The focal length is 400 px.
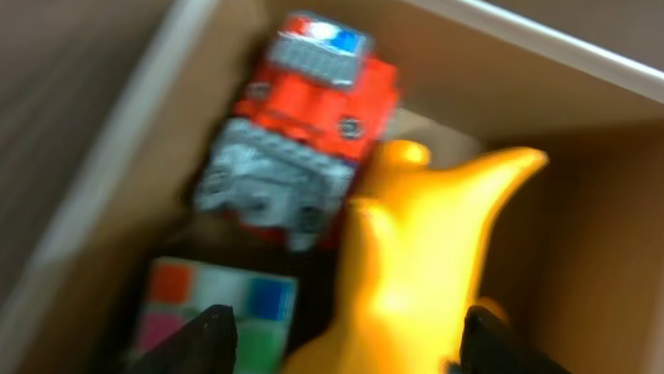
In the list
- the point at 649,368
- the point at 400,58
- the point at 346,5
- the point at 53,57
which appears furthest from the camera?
the point at 53,57

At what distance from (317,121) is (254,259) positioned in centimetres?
9.1

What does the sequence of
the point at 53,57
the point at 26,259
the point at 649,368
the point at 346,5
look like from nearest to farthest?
the point at 649,368
the point at 346,5
the point at 26,259
the point at 53,57

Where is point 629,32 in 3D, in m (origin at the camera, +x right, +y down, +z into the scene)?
(0.187, -0.097, 0.245)

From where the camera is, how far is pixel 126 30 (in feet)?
0.80

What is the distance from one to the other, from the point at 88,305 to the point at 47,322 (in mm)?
19

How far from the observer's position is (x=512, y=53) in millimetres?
148

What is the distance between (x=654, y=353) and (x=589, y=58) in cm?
10.0

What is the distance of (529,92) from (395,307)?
0.11 meters

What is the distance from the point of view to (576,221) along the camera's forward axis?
19.6 cm

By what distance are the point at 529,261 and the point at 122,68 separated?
25.8cm

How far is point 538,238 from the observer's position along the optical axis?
218 mm

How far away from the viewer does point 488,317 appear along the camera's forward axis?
8.2cm

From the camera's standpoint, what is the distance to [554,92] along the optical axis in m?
0.16

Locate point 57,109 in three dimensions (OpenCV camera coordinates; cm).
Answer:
(-15.9, -4.5, 23.4)

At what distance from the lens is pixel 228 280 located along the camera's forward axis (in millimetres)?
158

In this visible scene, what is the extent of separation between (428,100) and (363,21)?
0.06m

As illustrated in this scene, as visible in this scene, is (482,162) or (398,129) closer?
(482,162)

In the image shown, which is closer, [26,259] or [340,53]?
[340,53]

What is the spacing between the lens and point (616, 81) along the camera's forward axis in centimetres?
13.8

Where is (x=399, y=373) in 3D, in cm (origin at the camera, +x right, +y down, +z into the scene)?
(2.1, 5.8, 12.5)

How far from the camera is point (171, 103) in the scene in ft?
0.48

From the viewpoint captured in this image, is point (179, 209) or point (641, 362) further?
point (179, 209)
